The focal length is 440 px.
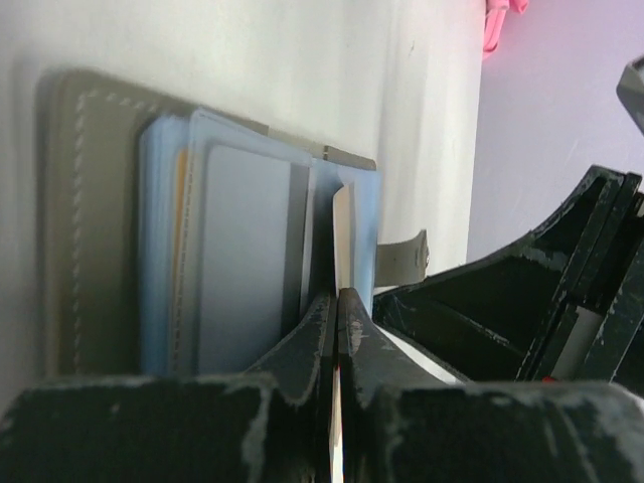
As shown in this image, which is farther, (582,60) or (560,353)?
(582,60)

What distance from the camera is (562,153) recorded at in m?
0.624

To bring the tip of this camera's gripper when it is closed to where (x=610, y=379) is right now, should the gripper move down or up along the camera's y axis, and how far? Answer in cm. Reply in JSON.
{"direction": "down", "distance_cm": 2.8}

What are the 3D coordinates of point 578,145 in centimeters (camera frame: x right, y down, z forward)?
(37.6, -14.1, 61.6)

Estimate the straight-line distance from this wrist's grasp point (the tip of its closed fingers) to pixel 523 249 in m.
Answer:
0.080

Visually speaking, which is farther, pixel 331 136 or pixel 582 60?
pixel 582 60

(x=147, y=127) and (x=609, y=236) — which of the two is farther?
(x=609, y=236)

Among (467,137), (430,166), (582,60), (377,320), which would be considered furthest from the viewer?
(582,60)

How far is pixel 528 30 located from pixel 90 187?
76.6 cm

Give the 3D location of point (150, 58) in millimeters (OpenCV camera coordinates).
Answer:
(-34, -37, 89)

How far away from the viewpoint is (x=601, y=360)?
14.3 cm

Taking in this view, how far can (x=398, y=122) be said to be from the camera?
0.834ft

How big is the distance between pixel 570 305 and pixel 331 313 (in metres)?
0.093

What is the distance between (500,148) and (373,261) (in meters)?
0.556

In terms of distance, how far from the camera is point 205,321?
0.103 metres

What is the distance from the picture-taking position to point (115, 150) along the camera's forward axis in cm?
8.3

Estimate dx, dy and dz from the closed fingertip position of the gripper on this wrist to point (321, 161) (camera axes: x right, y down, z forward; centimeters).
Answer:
(-0.6, -4.7, 0.3)

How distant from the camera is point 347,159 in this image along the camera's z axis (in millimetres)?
184

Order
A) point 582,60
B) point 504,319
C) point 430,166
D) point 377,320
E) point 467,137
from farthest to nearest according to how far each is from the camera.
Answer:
point 582,60
point 467,137
point 430,166
point 377,320
point 504,319

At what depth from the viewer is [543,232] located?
0.543 feet

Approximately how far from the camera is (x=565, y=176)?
619 mm

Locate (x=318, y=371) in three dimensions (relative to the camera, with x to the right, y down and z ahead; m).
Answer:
(-0.001, 0.024, 0.080)

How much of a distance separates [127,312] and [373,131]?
0.159 meters

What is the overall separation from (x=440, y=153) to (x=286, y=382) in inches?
13.11

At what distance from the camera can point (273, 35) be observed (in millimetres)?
129

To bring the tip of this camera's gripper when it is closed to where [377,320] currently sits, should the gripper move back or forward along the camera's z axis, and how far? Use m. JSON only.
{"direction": "forward", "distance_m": 0.060}

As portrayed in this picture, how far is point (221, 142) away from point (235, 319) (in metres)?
0.044
